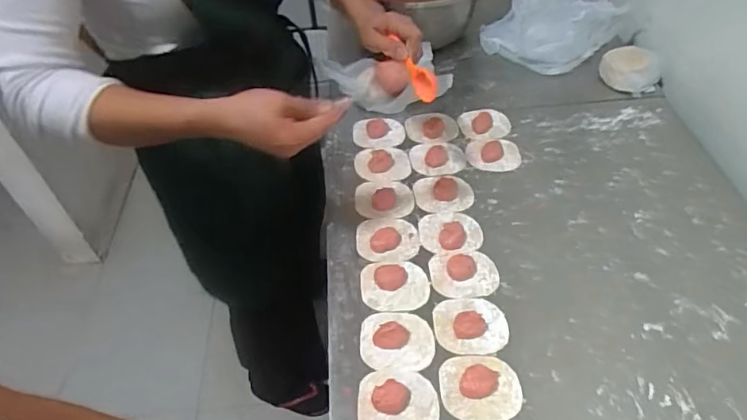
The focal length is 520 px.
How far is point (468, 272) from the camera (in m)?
0.672
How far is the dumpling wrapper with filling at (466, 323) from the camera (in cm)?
62.2
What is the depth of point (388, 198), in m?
0.765
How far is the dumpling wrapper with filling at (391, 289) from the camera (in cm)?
66.9
